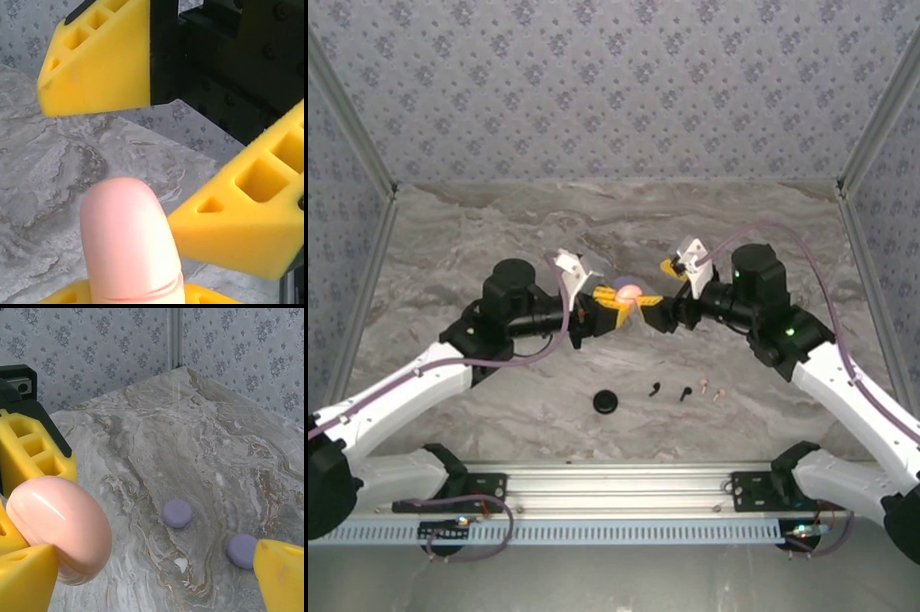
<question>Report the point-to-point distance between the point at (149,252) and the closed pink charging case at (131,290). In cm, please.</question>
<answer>0.8 centimeters</answer>
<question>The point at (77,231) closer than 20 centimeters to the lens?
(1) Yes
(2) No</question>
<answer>2</answer>
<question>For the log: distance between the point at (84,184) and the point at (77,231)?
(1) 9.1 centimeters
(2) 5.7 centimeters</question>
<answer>1</answer>
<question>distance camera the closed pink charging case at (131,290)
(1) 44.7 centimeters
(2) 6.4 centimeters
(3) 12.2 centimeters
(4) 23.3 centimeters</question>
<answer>2</answer>
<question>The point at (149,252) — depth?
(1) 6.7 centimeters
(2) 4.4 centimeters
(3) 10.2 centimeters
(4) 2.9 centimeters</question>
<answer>1</answer>
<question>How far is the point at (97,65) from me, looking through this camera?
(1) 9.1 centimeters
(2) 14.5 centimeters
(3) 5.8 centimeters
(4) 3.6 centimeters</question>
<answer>2</answer>
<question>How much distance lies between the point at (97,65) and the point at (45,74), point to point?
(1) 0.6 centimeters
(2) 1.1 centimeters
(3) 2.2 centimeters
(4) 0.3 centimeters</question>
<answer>3</answer>
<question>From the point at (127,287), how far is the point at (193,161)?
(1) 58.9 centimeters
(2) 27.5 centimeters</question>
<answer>1</answer>
